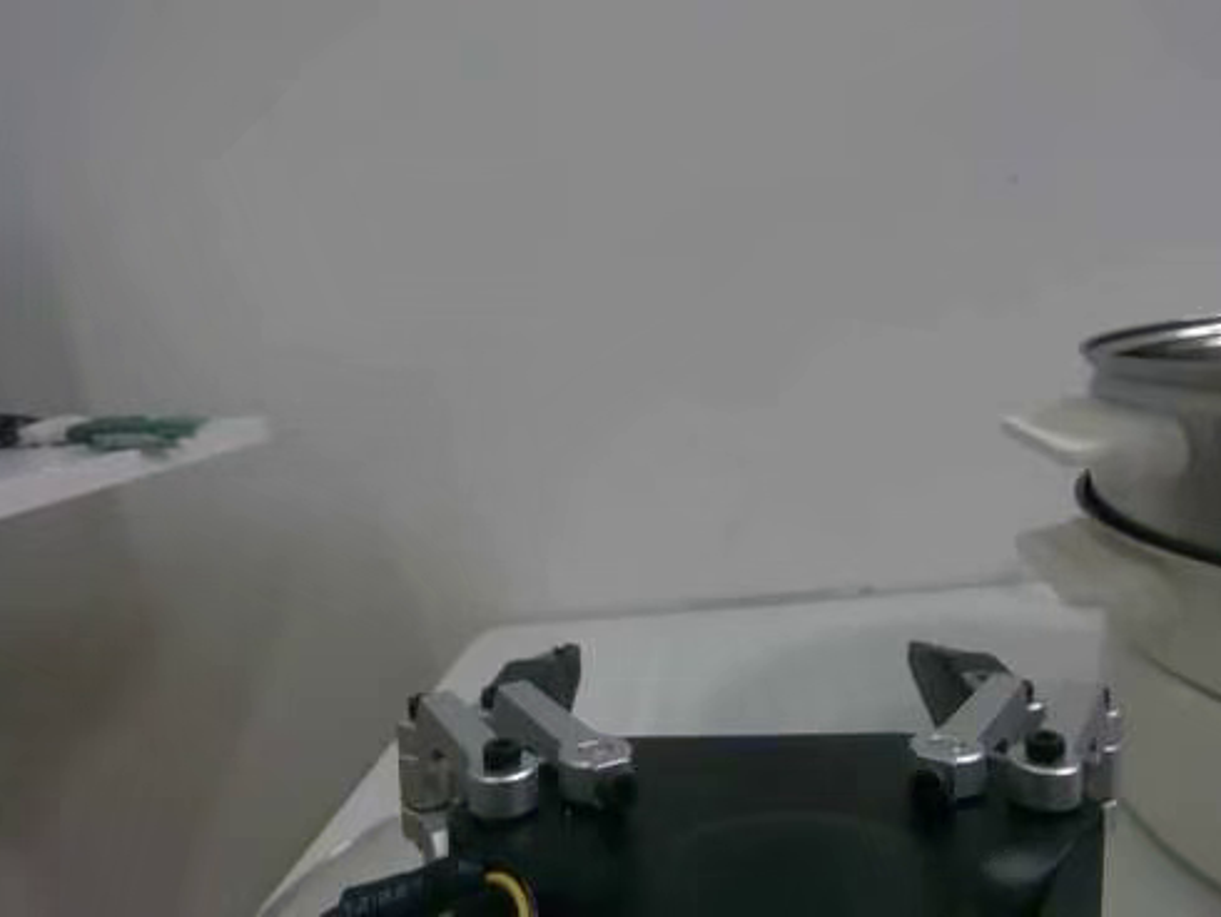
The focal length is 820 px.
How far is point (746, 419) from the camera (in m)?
0.681
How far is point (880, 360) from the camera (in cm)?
66.3
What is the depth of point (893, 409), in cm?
67.1
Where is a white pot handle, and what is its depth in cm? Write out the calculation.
Position in the image: (1105, 437)
Edges: (1006, 419), (1188, 460)
Span in pixels = sqrt((1188 - 1006)**2 + (460 - 419)**2) = 187 px
Actual span ~ 7.8 cm
Distance = focal length * actual span / span in pixels = 820 * 7.8 / 187 = 34.2 cm
